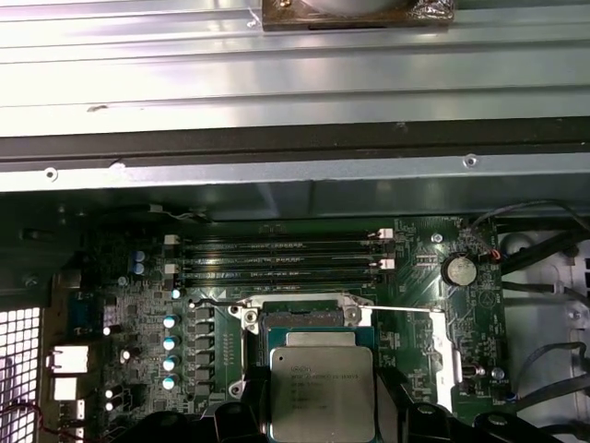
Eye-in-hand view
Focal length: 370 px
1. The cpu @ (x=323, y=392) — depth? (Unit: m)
0.140 m
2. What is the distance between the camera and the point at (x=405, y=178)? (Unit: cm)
12.0 cm
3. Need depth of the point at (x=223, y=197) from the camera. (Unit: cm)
21.0 cm
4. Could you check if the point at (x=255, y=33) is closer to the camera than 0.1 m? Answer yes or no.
No
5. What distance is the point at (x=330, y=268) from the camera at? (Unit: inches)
10.2 in
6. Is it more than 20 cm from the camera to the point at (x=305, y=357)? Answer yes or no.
No
